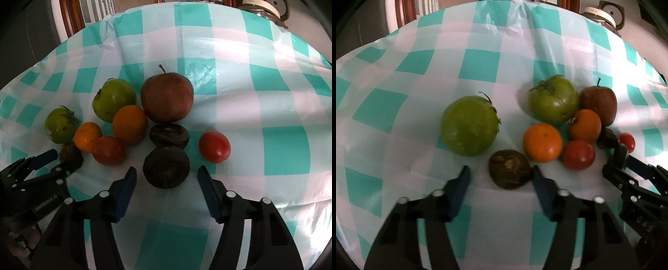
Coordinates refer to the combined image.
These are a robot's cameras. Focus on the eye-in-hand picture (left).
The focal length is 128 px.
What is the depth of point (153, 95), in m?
0.123
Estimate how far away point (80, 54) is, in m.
0.184
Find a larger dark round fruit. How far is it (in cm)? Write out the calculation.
Location: (166, 169)
Opposite edges: (142, 169), (190, 167)
Size in pixels = sqrt((190 - 142)**2 + (169 - 167)**2) = 48 px
Actual size ~ 4.0 cm
Depth = focal length * actual size / size in pixels = 128 * 4.0 / 48 = 10.7 cm
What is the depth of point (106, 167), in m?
0.136
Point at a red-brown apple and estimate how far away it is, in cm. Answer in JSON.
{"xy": [167, 96], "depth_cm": 11.9}
